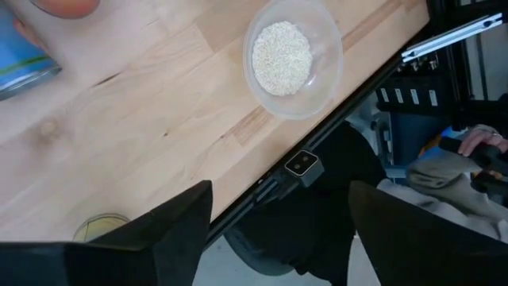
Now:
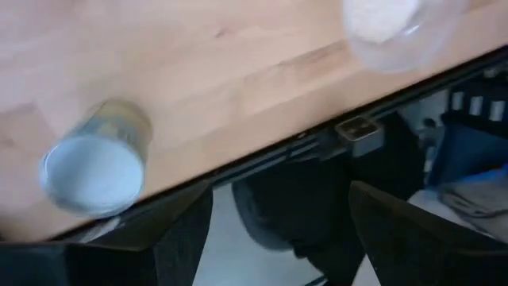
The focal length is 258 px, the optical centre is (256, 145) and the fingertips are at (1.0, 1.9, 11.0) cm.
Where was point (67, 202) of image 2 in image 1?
out of view
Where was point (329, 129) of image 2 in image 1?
[281, 168]
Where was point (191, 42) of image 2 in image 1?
[145, 149]
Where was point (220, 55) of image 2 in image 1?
[171, 148]
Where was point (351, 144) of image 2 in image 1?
[300, 179]
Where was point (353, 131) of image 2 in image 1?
[298, 166]
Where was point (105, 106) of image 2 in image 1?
[90, 223]
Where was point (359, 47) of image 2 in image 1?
[276, 106]
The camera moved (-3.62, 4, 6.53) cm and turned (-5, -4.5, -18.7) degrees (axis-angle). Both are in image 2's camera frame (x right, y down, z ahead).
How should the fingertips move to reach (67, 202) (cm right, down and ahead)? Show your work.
Match in image 1: out of view, so can't triangulate
Depth by eye: about 19.2 cm
Right of the camera: about -14.3 cm
Down from the camera: about 4.3 cm
Offset = (right, down, depth) - fingertips = (-14.3, 4.3, 19.2) - (1.0, 1.9, 11.0) = (-15.3, 2.4, 8.2) cm
Between the fingers? no
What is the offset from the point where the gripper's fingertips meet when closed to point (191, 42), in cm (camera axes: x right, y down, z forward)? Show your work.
Match in image 1: (145, 149)
Lens distortion: small
Without the rotation = (145, 149) rotated by (5, 4.5, 18.7) degrees = (175, 95)
Disparity in y = 95 - 42 = 53 px
Pixels from centre = 95 - 145 = -50 px
Depth = (focal length * move down - pixels from centre * move ahead) / disparity = (258 * 4 - (-50) * 6.53) / 53 = (1032 - (-326.5)) / 53 = 1358.5 / 53 = 25.6 cm
Right of the camera = (x - centre x) * depth / focal length = (191 - 256) * 25.6 / 258 = -6.4 cm
Down from the camera = (y - centre y) * depth / focal length = (42 - 145) * 25.6 / 258 = -10.2 cm
Offset = (right, down, depth) - fingertips = (-6.4, -10.2, 25.6) - (1.0, 1.9, 11.0) = (-7.4, -12.1, 14.6) cm
Between the fingers? no
